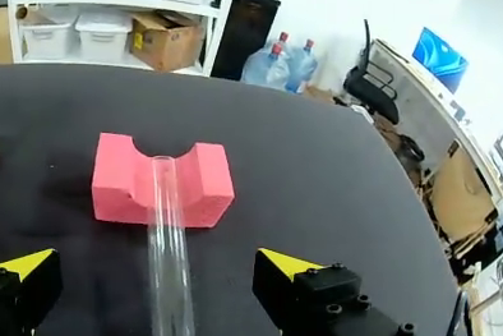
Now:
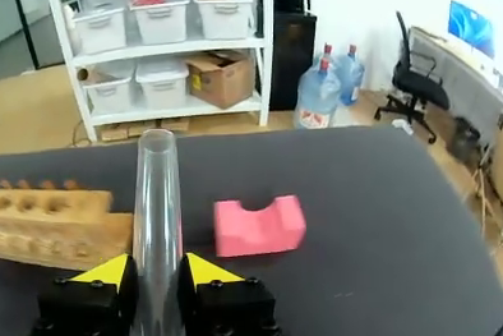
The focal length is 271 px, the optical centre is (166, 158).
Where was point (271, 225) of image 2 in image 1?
[182, 184]
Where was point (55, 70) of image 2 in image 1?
[0, 13]
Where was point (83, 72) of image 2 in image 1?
[23, 10]
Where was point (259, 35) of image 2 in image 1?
[215, 5]
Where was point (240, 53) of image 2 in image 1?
[191, 19]
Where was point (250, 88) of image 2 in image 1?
[193, 57]
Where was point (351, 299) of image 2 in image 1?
hidden
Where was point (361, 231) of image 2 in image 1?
[312, 217]
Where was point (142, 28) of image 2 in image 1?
out of view
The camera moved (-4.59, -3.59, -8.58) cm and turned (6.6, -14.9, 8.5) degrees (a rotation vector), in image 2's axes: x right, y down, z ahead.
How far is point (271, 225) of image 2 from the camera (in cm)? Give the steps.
In image 1: (182, 184)
Lens distortion: too large to triangulate
Estimated depth ≈ 23.7 cm
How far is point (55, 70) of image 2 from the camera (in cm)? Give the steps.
In image 1: (0, 13)
Lens distortion: too large to triangulate
Estimated depth ≈ 303.2 cm
